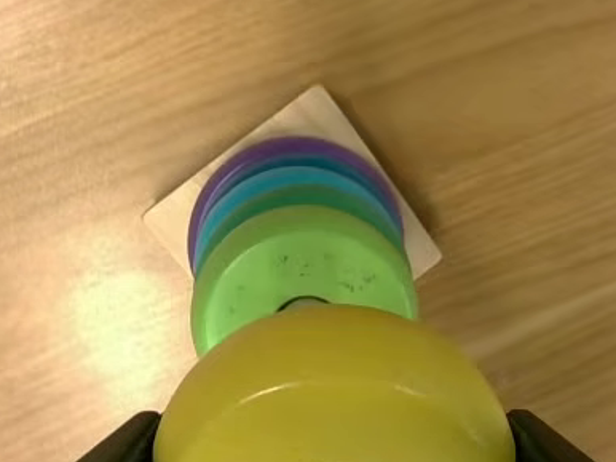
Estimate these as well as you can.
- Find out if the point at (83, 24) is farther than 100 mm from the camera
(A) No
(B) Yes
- B
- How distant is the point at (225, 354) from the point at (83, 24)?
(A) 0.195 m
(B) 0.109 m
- A
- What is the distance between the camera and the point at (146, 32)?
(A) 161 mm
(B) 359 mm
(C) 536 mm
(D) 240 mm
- D
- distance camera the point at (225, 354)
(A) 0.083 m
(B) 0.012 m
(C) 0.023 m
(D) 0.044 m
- A
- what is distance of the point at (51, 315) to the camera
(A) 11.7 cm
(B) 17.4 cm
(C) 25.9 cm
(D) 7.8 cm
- C
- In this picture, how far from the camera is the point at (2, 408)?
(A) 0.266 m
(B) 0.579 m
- A
